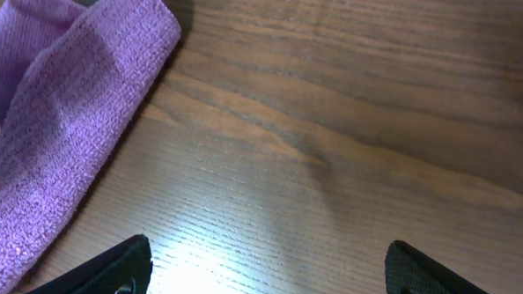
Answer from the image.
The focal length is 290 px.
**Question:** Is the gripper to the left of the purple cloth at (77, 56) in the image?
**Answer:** no

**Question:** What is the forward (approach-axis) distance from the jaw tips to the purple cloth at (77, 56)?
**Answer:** 132 millimetres

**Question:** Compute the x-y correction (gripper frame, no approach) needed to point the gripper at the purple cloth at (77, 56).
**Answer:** 131 millimetres left; 53 millimetres up

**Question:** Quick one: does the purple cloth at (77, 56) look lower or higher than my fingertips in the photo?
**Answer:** higher

